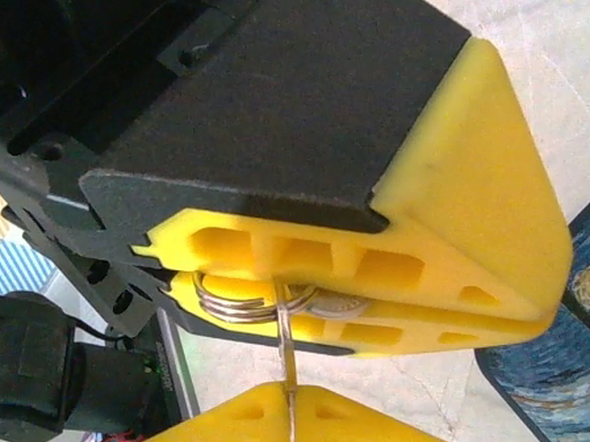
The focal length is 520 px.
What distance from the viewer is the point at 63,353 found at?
343 mm

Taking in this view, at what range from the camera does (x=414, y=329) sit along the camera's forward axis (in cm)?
8.8

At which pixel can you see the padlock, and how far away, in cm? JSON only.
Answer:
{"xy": [245, 297], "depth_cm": 8.3}

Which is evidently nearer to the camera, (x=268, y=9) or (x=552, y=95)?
(x=268, y=9)

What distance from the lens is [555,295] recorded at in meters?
0.08

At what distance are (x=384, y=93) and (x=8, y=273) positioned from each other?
0.70m

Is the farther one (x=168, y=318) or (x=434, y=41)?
(x=168, y=318)

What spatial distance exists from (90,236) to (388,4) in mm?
58

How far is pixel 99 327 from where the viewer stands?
525 mm

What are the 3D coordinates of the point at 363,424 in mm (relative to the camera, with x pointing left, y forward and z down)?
(-10, 75, 30)

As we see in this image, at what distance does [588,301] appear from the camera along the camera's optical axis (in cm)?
13.7

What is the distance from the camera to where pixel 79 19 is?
0.251 feet

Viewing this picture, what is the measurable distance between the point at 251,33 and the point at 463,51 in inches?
1.22

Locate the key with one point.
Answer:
(289,362)

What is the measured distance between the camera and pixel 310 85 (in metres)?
0.07

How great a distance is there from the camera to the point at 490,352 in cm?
15.1

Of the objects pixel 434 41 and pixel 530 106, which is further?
pixel 530 106

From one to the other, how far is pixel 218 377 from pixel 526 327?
0.31 meters

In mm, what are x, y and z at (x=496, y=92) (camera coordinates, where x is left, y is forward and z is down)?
(-28, 73, -18)
